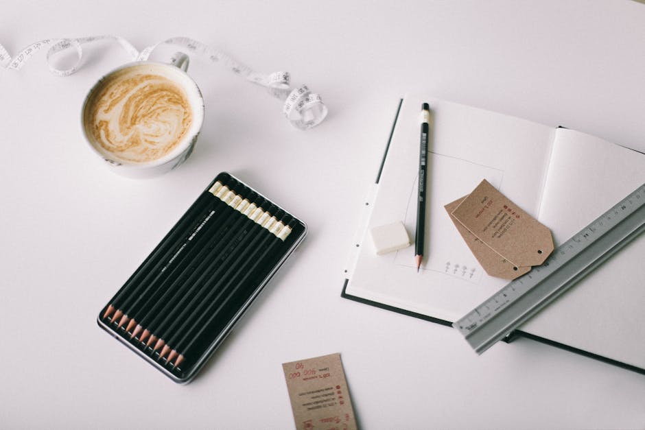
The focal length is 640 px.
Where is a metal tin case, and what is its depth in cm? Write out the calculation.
Position in the image: (218, 324)
Edges: (140, 355), (288, 213)
Size in the image = sqrt((288 - 140)**2 + (355 - 213)**2) = 205 px
Physical size ~ 18.7 cm
Depth = focal length * physical size / size in the image = 640 * 18.7 / 205 = 58.4 cm
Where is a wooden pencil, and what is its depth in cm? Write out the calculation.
Position in the image: (217, 277)
Edges: (160, 356), (272, 207)
Size in the image = sqrt((272 - 160)**2 + (356 - 207)**2) = 186 px
Physical size ~ 17.4 cm
Depth = focal length * physical size / size in the image = 640 * 17.4 / 186 = 59.9 cm
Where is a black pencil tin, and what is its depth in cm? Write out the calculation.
Position in the image: (202, 277)
Edges: (136, 351), (270, 201)
Size in the image = sqrt((270 - 136)**2 + (351 - 201)**2) = 201 px
Physical size ~ 18.7 cm
Depth = focal length * physical size / size in the image = 640 * 18.7 / 201 = 59.5 cm
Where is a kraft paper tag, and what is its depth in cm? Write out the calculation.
Position in the image: (504, 226)
Edges: (464, 198), (546, 257)
Size in the image = sqrt((546 - 464)**2 + (257 - 198)**2) = 101 px
Physical size ~ 9.6 cm
Depth = focal length * physical size / size in the image = 640 * 9.6 / 101 = 60.8 cm
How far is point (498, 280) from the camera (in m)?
0.59
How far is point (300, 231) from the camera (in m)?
0.61
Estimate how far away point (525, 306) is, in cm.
58.4
